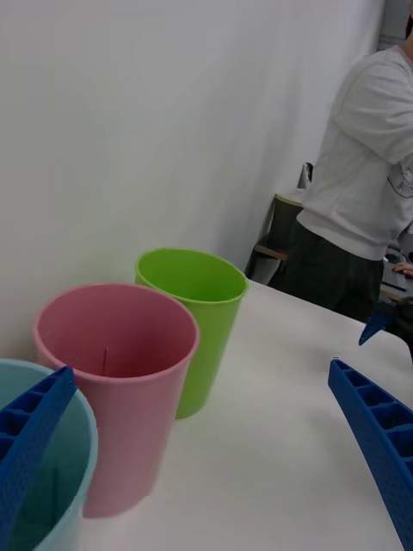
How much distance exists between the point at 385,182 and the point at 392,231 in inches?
6.59

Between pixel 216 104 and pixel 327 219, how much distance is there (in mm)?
520

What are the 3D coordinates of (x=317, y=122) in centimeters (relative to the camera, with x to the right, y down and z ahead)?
(72.8, -99.9, 217.5)

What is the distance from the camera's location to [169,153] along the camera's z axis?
0.626 meters

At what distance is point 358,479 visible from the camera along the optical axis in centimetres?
49.8

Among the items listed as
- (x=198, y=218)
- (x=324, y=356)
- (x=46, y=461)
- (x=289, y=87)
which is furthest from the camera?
(x=289, y=87)

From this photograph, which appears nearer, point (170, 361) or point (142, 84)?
point (170, 361)

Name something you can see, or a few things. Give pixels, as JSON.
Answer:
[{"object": "green bin", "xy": [195, 312]}]

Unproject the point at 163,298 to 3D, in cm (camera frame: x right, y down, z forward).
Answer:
(-5.1, 2.6, 41.4)

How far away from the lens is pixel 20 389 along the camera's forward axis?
282 mm

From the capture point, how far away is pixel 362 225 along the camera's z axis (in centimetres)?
104.3

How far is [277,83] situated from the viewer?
1.094 m

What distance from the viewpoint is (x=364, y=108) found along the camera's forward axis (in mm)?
913

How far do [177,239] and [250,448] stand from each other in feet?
1.548

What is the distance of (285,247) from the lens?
1.769 meters

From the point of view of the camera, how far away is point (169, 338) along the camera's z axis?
0.417 metres

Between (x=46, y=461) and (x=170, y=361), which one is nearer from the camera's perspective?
(x=46, y=461)

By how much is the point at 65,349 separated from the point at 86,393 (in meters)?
0.126
